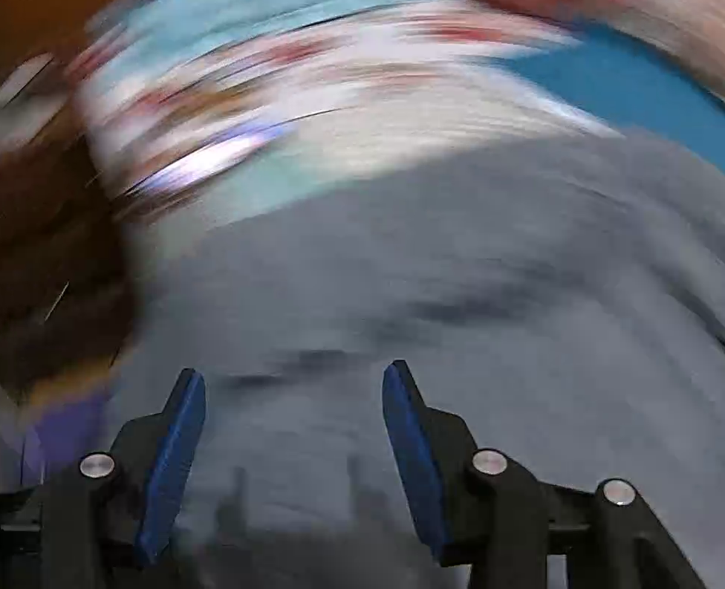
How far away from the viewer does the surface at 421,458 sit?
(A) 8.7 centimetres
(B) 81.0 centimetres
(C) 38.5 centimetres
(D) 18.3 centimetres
(A) 8.7 centimetres

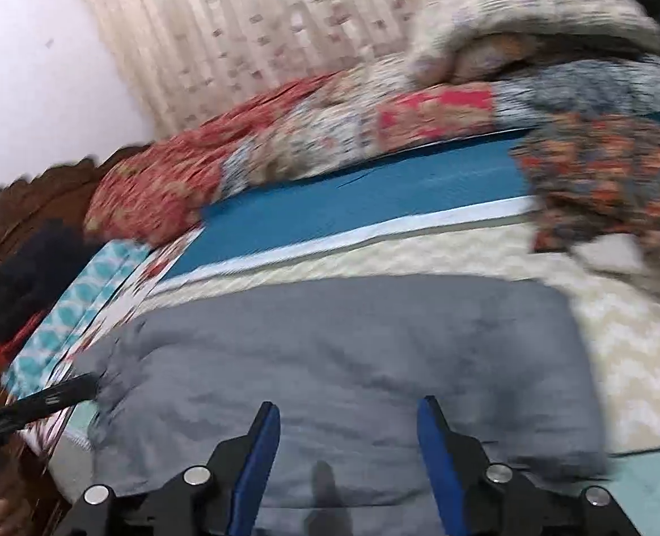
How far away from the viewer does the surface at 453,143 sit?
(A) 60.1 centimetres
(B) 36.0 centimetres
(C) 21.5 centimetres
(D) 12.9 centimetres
(A) 60.1 centimetres

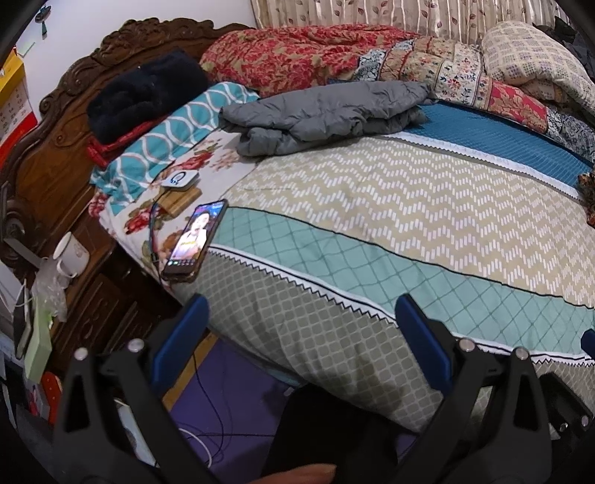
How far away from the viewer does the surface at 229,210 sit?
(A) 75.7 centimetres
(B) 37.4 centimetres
(B) 37.4 centimetres

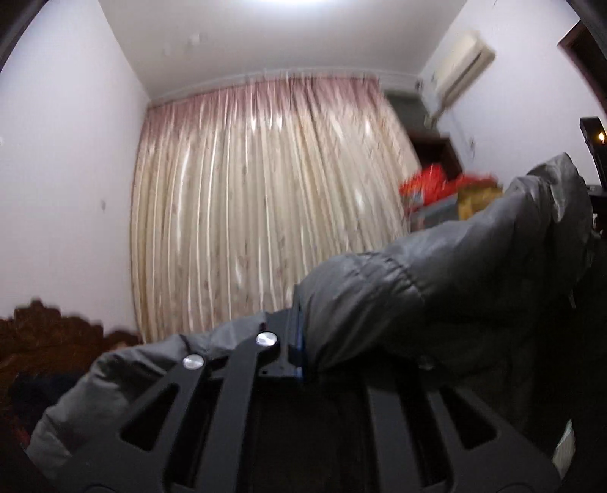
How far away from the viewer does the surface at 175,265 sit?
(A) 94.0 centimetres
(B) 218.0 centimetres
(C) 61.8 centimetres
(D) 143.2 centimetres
(D) 143.2 centimetres

